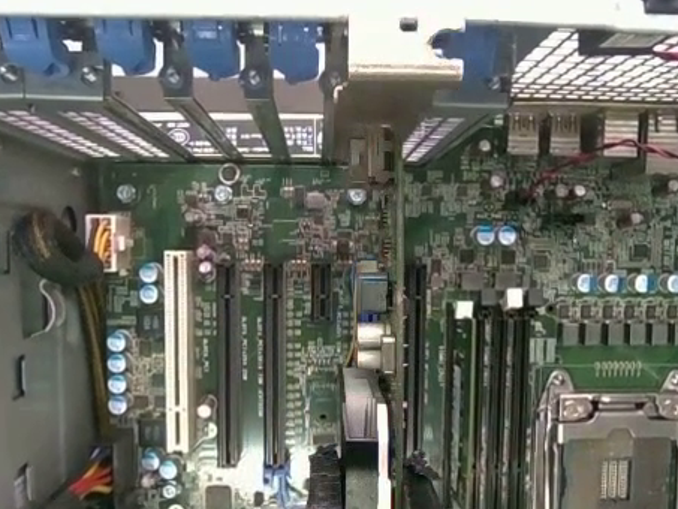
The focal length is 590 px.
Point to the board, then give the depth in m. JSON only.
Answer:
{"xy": [312, 226], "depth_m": 0.260}

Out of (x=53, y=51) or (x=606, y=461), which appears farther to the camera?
(x=606, y=461)

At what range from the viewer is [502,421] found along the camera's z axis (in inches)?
10.29

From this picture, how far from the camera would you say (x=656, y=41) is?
0.412 feet

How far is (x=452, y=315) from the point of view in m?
0.26

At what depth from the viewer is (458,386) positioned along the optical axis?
0.857 feet

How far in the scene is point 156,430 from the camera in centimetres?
25.3

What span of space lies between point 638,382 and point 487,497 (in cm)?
8.7

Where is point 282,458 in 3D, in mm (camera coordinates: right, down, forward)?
(-25, 91, 258)

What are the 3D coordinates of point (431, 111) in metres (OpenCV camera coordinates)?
(0.025, -0.038, 0.160)

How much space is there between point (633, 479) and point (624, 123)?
0.16 metres

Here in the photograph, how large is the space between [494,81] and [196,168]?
147 mm

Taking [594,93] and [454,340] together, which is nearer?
[594,93]

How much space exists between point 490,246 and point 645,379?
9.6 cm

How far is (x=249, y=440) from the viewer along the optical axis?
0.846ft

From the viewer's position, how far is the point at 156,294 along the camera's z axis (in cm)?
25.1

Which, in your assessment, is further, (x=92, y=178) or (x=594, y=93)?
(x=92, y=178)

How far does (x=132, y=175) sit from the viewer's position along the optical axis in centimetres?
25.7
